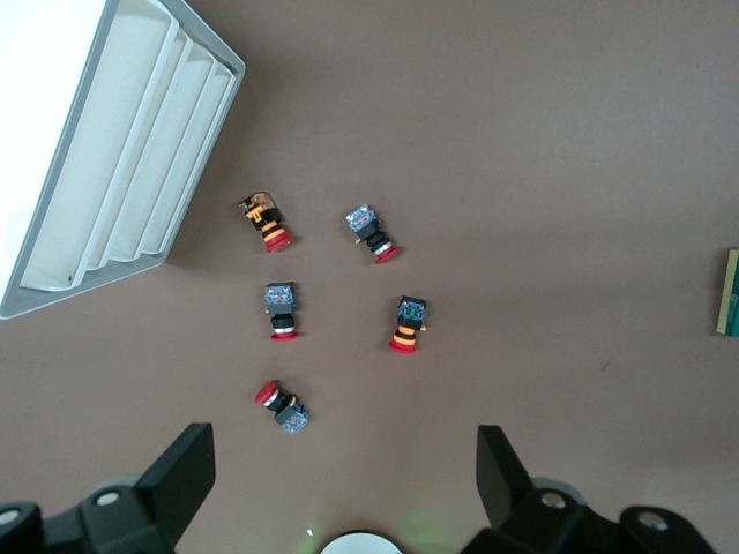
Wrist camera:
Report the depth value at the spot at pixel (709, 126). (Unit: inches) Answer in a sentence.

From the viewpoint of this photo, the spot at pixel (709, 126) is 23.2 in away.

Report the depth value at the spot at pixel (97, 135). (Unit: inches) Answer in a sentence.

From the viewpoint of this photo, the spot at pixel (97, 135) is 13.6 in away.

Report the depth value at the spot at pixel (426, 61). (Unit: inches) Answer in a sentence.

From the viewpoint of this photo, the spot at pixel (426, 61) is 22.3 in away.

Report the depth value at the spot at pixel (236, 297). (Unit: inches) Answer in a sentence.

From the viewpoint of this photo, the spot at pixel (236, 297) is 24.6 in away.

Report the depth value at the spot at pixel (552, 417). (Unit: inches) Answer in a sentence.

From the viewpoint of this photo, the spot at pixel (552, 417) is 26.4 in away.

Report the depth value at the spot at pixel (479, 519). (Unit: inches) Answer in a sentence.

From the viewpoint of this photo, the spot at pixel (479, 519) is 27.7 in away.

